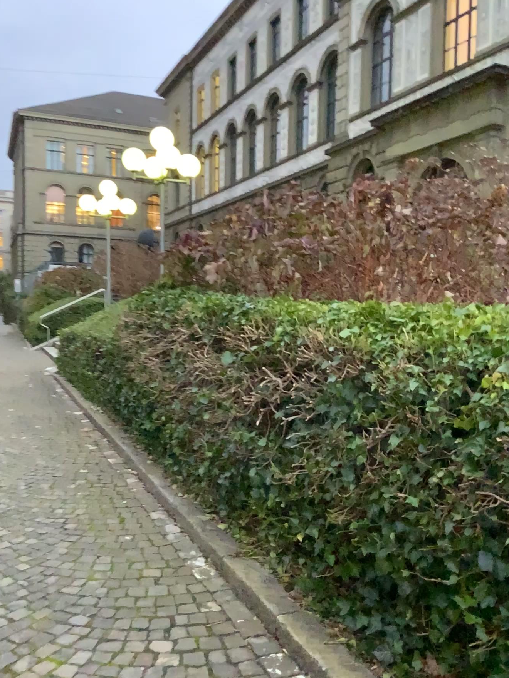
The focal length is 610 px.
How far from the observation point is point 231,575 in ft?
10.6

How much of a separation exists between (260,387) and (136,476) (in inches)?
80.2

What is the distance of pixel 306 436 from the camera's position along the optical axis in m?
2.99

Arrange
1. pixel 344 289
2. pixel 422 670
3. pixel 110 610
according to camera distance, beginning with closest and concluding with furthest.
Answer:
1. pixel 422 670
2. pixel 110 610
3. pixel 344 289

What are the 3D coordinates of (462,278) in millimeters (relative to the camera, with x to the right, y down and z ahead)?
(1409, -413, 4116)

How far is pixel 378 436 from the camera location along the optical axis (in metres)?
2.45

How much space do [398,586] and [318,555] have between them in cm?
61

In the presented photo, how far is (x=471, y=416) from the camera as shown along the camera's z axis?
80.2 inches

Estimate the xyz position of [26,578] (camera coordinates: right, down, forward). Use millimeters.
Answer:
(-1202, 1262, 3250)

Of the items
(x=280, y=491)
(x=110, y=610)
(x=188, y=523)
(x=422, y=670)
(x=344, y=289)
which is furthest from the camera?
(x=344, y=289)

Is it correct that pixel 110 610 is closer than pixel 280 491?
Yes

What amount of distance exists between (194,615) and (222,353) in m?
1.55

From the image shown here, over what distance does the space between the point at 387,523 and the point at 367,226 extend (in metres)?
2.77

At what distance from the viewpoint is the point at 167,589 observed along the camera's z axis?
123 inches

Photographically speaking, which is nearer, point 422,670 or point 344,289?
point 422,670

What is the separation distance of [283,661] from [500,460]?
4.12 ft

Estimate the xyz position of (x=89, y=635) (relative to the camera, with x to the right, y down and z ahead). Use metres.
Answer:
(-0.72, 1.30, 2.69)

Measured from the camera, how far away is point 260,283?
16.2ft

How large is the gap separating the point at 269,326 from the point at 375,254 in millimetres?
1247

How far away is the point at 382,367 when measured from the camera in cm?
247

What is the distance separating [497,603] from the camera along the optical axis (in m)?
1.97

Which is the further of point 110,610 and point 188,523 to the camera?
point 188,523

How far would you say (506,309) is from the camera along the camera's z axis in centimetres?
238
